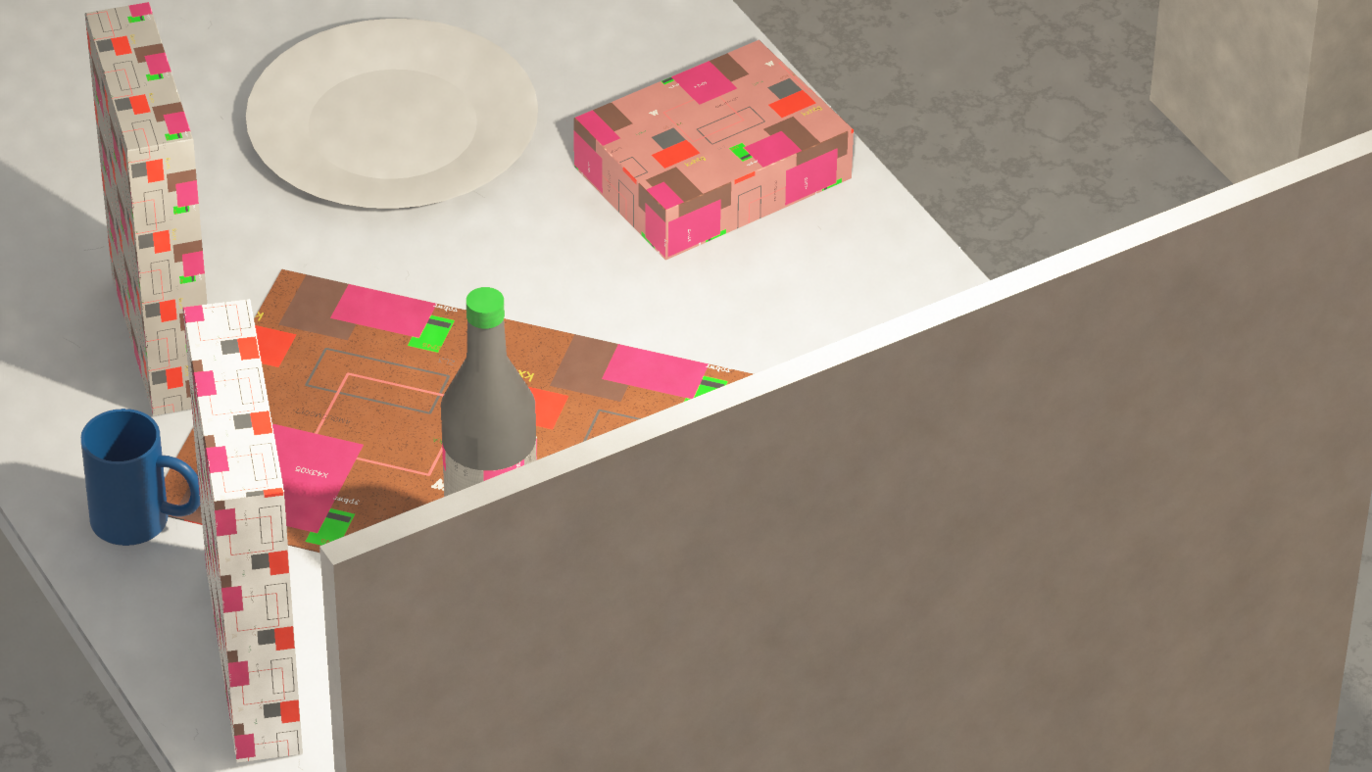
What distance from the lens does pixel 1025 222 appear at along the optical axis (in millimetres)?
5403

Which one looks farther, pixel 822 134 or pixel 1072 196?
pixel 1072 196

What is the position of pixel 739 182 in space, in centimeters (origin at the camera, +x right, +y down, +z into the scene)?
(4.7, -18.0, 416.4)

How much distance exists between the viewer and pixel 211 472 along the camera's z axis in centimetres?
355.5

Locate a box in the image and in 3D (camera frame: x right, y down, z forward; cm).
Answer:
[147,196], at (-44.0, -15.5, 385.1)

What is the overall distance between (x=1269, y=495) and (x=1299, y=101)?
1677 mm

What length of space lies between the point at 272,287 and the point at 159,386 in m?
0.18

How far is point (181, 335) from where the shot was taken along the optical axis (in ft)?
13.01

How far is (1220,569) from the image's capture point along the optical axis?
366.7 cm

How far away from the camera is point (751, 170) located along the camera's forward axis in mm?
4168

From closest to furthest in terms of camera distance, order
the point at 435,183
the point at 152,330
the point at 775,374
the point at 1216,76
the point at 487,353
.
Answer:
the point at 775,374 < the point at 487,353 < the point at 152,330 < the point at 435,183 < the point at 1216,76

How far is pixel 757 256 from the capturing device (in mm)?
4176

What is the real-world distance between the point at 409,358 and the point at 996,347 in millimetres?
863

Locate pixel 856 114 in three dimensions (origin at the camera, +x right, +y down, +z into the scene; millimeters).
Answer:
(200, -320, 5539)

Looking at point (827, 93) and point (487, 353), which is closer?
point (487, 353)

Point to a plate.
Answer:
(392, 113)

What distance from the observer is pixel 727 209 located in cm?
417.6

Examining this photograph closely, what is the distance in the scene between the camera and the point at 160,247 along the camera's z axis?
389.2 centimetres

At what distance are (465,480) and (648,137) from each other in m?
0.54
